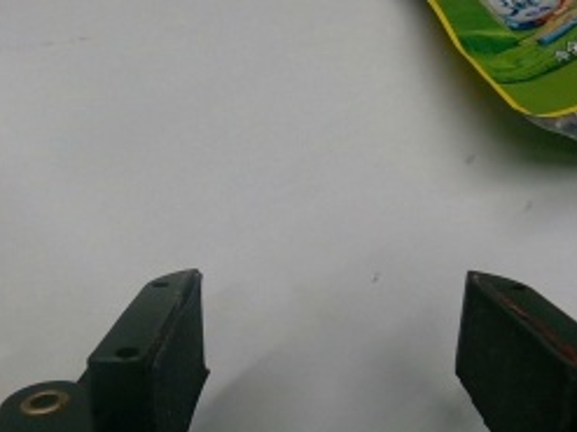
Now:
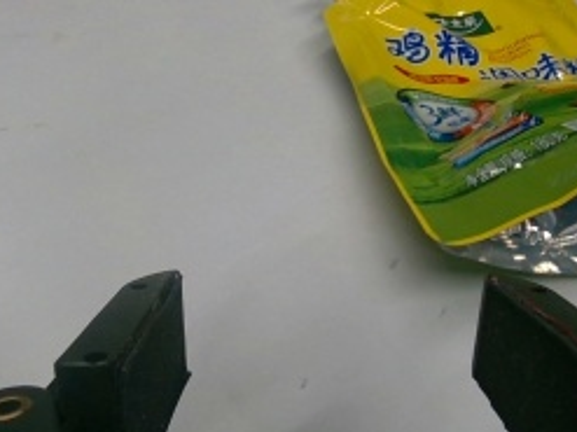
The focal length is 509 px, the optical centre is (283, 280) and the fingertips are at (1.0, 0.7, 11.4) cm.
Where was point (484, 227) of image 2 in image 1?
out of view
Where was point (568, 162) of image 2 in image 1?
out of view
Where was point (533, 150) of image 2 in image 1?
out of view
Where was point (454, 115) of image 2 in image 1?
[531, 6]
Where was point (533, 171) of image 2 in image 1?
out of view
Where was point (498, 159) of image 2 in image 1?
out of view
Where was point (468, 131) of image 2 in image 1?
[550, 18]
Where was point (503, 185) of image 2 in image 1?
out of view
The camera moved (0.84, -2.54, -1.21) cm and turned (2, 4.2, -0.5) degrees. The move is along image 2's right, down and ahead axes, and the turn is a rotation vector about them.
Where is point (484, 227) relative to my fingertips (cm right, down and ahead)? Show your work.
Same point in image 1: out of view, so can't triangulate
Depth by eye: about 14.4 cm
Right of the camera = (x - centre x) * depth / focal length = (484 - 283) * 14.4 / 509 = 5.7 cm
Down from the camera = (y - centre y) * depth / focal length = (227 - 280) * 14.4 / 509 = -1.5 cm
From the fingertips = (right, down, depth) - fingertips = (5.7, -1.5, 14.4) - (1.0, 0.7, 11.4) = (4.7, -2.2, 3.0) cm
Between the fingers? no
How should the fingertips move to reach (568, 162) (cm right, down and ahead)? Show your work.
Same point in image 1: out of view, so can't triangulate
Depth by eye: about 14.7 cm
Right of the camera = (x - centre x) * depth / focal length = (568 - 283) * 14.7 / 509 = 8.2 cm
Down from the camera = (y - centre y) * depth / focal length = (162 - 280) * 14.7 / 509 = -3.4 cm
From the fingertips = (right, down, depth) - fingertips = (8.2, -3.4, 14.7) - (1.0, 0.7, 11.4) = (7.2, -4.1, 3.3) cm
Between the fingers? no
